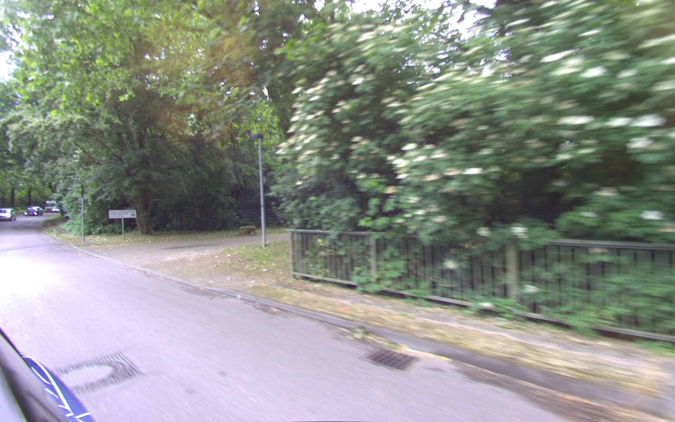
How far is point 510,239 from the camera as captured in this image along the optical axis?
4061mm

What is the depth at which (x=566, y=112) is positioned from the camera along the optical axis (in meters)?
3.33

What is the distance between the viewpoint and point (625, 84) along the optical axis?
3.06 m

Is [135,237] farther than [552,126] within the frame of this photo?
Yes

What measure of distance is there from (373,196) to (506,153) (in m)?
2.32

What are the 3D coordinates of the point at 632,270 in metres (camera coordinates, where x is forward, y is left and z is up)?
(3.50, -3.00, -0.59)

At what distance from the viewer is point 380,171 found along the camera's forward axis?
5.04 metres

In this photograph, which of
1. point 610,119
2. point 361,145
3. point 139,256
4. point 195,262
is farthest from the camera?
point 139,256

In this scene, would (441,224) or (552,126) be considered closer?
(552,126)

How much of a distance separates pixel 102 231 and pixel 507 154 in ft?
81.2

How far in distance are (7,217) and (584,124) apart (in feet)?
208

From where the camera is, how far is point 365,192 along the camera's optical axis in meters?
6.15

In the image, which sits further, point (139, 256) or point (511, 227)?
point (139, 256)

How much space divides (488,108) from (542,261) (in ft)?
5.92

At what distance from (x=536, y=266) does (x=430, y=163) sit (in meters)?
1.68

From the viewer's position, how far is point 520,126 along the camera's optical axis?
392 cm

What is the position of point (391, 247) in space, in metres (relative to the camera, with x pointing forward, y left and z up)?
(5.40, -0.91, -0.56)

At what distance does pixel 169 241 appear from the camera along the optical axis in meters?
17.5

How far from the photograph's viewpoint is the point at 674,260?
10.9ft

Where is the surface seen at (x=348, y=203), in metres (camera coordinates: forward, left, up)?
(5.43, -0.26, 0.10)

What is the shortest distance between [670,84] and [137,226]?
79.5ft

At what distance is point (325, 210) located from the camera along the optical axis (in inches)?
221

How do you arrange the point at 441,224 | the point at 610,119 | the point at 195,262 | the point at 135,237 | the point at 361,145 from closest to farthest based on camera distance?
the point at 610,119 < the point at 441,224 < the point at 361,145 < the point at 195,262 < the point at 135,237
